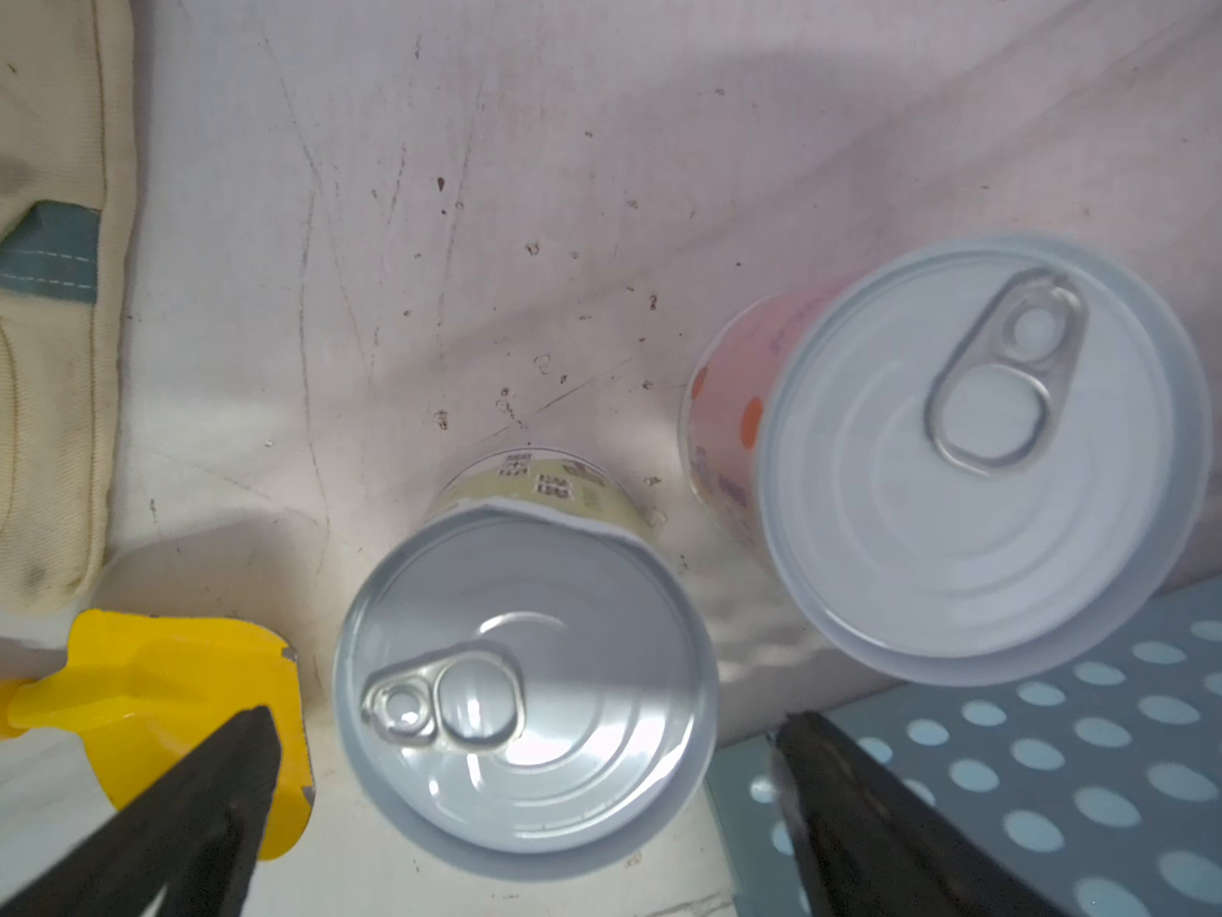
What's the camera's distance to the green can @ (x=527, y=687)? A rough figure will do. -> ~10cm
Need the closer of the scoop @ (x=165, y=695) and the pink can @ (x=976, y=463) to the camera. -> the pink can
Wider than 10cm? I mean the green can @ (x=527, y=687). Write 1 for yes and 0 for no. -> 0
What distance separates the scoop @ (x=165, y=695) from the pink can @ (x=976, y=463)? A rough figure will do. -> ~22cm
